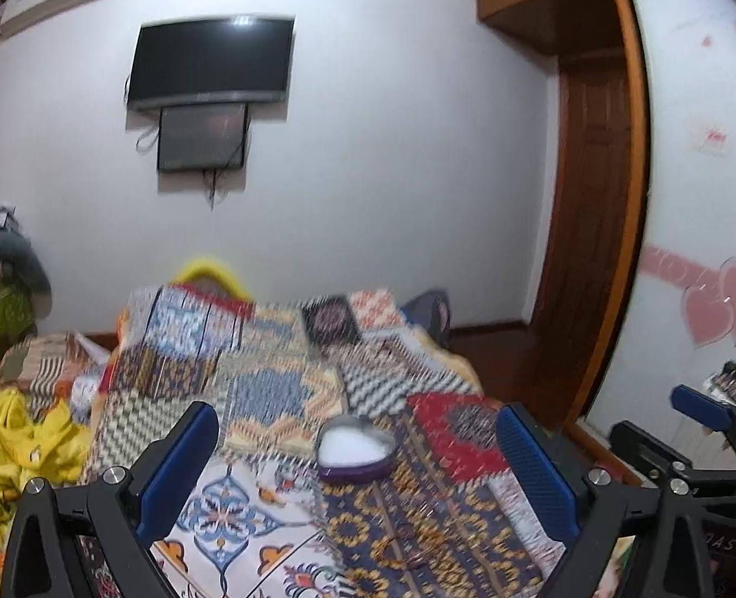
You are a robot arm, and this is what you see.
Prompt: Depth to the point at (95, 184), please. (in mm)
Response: 1075 mm

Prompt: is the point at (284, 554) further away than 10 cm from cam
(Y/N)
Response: Y

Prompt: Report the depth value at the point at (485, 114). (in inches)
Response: 64.7 in

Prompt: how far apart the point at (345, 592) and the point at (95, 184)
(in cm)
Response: 169.6 cm

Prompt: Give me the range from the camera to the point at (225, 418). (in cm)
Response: 40.3 cm

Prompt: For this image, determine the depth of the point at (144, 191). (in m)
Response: 1.191 m

